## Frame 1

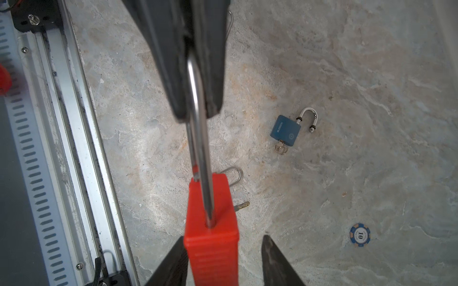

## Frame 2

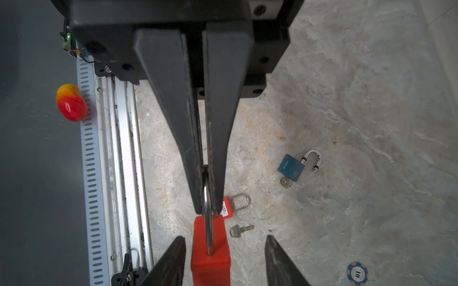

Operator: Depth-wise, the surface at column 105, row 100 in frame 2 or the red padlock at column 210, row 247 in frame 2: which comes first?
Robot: red padlock at column 210, row 247 in frame 2
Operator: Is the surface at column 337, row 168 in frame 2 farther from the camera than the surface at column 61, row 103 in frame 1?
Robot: Yes
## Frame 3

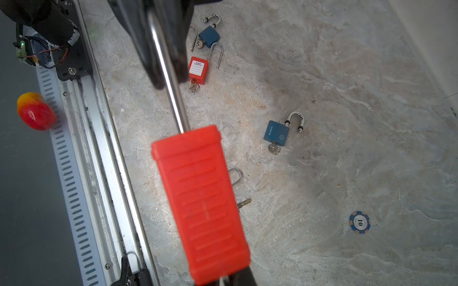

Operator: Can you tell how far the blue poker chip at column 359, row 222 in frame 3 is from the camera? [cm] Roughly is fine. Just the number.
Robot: 32
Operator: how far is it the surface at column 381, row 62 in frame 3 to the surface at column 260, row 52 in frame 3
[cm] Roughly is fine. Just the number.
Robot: 29
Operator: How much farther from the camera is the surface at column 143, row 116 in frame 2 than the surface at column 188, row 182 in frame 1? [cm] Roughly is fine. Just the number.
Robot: 9
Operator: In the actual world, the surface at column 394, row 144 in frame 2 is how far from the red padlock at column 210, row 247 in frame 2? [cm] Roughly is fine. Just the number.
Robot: 48
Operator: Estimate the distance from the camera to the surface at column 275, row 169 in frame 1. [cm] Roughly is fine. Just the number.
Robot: 30
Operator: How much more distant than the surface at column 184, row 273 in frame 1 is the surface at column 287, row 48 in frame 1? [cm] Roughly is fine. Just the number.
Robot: 23
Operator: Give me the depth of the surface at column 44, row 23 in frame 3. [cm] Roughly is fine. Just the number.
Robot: 32
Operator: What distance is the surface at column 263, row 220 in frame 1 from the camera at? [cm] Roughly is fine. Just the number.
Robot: 30
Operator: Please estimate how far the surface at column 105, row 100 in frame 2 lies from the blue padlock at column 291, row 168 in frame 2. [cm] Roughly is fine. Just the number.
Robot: 45
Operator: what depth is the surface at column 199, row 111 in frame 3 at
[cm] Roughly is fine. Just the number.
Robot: 36
